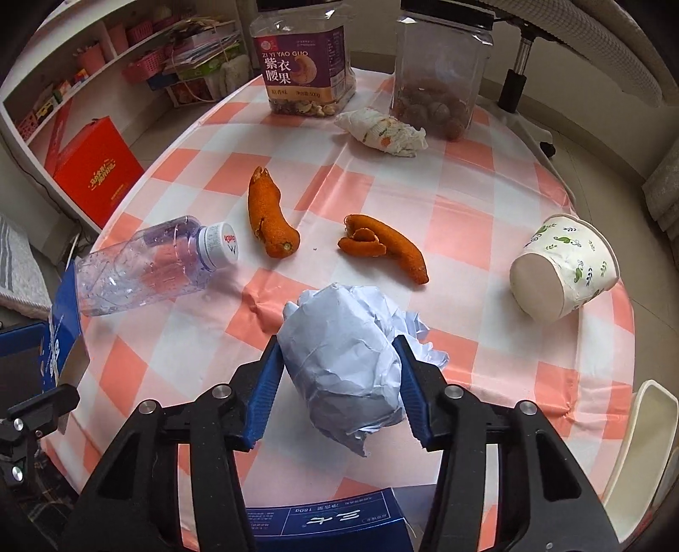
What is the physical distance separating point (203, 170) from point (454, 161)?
0.876ft

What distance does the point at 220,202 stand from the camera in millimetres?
221

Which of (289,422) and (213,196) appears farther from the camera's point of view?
(213,196)

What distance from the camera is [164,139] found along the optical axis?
777mm

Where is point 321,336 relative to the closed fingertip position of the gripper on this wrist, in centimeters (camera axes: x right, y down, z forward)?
(-0.7, -1.7, -4.1)

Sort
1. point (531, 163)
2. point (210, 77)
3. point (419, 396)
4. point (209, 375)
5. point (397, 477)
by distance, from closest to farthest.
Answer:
point (419, 396), point (397, 477), point (209, 375), point (531, 163), point (210, 77)

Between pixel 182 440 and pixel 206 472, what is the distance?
2.4 centimetres

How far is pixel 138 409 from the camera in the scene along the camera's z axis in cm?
5.8

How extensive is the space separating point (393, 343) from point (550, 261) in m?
0.115

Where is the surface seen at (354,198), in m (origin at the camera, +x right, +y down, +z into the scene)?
(0.012, -0.065, 0.209)

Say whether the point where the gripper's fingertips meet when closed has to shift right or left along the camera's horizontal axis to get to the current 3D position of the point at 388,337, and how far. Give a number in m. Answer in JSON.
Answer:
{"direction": "right", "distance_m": 0.019}

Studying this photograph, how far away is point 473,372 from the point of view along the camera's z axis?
14.7 cm

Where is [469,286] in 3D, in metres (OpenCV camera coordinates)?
(0.094, 0.006, 0.173)

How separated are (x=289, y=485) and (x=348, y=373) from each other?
0.113m

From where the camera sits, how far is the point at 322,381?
0.084 m

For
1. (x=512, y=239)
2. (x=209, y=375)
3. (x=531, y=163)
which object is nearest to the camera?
(x=209, y=375)

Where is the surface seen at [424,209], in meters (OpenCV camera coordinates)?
(0.070, -0.057, 0.202)

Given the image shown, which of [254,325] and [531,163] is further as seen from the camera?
[531,163]

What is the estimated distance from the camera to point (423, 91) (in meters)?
0.211

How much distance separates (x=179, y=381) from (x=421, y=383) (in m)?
0.166

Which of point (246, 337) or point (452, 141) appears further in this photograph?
point (452, 141)

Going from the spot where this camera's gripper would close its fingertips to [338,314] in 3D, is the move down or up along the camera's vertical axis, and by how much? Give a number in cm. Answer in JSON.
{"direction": "up", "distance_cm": 2.4}

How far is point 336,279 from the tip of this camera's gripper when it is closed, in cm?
6.3

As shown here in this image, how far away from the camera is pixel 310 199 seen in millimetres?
210

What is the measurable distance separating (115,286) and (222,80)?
1085 mm

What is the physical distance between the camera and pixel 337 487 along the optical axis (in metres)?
0.123

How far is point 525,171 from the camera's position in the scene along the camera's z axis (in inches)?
8.57
